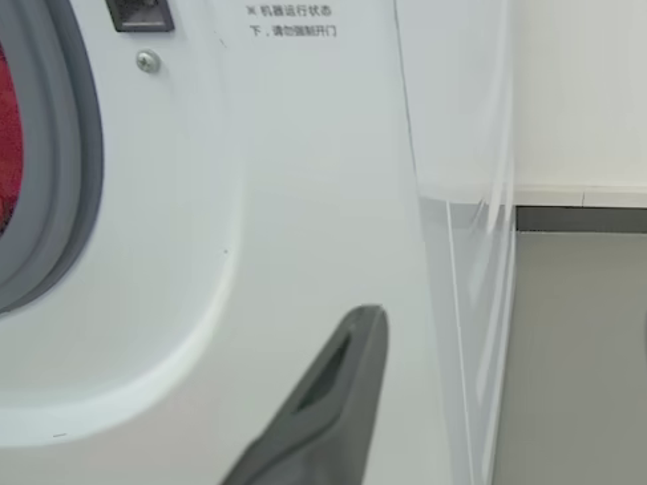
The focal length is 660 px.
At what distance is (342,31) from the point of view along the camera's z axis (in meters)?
0.231

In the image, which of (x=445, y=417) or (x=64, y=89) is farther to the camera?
(x=445, y=417)

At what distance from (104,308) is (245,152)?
15.6 cm

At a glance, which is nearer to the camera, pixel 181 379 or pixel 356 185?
pixel 356 185

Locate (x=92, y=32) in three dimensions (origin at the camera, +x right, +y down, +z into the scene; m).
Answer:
(-0.085, -0.080, 0.288)

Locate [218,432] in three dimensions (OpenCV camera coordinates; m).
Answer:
(-0.057, 0.106, 0.386)

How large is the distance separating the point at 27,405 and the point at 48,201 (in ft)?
0.559

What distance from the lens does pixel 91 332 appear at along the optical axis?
15.67 inches

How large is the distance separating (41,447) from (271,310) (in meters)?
0.209

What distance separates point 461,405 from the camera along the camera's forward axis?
14.46 inches

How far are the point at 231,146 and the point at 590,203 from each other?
2.394ft

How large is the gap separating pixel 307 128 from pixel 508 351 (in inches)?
22.35

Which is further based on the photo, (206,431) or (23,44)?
(206,431)

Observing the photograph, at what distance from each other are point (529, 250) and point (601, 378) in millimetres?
275

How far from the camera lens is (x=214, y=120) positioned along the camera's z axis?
0.289 metres

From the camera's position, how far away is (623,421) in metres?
0.623

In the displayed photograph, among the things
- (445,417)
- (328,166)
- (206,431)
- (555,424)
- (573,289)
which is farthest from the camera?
(573,289)

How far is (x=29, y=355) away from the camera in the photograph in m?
0.426

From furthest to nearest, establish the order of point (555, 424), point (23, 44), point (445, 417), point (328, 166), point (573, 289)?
point (573, 289), point (555, 424), point (445, 417), point (23, 44), point (328, 166)

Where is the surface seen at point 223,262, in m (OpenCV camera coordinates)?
(-0.042, 0.009, 0.315)

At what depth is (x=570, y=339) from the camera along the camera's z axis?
0.746 meters

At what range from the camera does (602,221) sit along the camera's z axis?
0.900 m

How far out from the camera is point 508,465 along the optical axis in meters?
0.618
